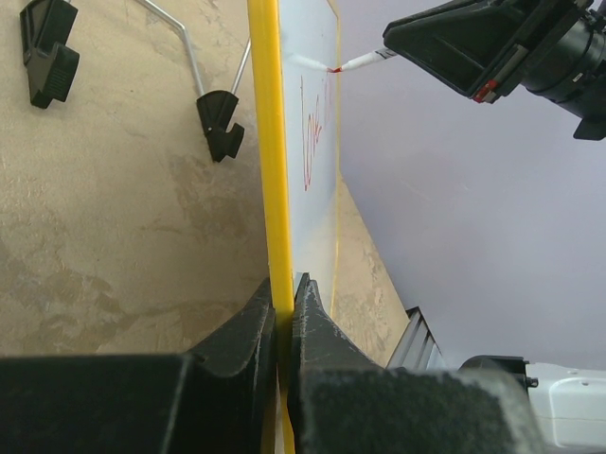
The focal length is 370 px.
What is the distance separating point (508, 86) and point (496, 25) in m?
0.04

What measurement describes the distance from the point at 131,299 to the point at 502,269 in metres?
0.57

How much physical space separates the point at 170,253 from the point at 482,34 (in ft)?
0.91

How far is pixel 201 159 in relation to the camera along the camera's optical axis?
0.33 metres

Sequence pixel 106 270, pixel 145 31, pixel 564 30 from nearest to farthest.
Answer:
pixel 106 270 → pixel 564 30 → pixel 145 31

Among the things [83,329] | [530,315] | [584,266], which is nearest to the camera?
[83,329]

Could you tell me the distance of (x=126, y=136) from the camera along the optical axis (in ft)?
0.89

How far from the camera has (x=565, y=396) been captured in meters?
0.30

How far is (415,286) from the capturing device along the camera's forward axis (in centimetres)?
66.5

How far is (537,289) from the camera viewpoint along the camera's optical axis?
1.921ft

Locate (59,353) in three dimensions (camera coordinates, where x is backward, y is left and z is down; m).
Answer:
(-0.177, 0.121, 0.060)

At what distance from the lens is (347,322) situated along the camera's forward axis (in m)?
0.44

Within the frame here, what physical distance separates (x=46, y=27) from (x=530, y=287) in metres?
0.67

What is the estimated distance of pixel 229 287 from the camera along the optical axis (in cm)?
29.5

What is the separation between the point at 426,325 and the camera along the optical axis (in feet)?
2.19

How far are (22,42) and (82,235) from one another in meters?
0.13

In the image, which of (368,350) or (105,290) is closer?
(105,290)

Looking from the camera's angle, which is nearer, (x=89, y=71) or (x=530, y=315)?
(x=89, y=71)

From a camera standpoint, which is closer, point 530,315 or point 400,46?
point 400,46

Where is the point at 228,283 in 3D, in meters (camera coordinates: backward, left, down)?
(-0.296, 0.064, 0.043)

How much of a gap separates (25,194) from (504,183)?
60.1 cm

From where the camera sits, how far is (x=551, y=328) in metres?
0.59

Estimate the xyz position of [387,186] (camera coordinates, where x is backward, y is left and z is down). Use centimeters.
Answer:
(-65.3, -13.9, -7.7)
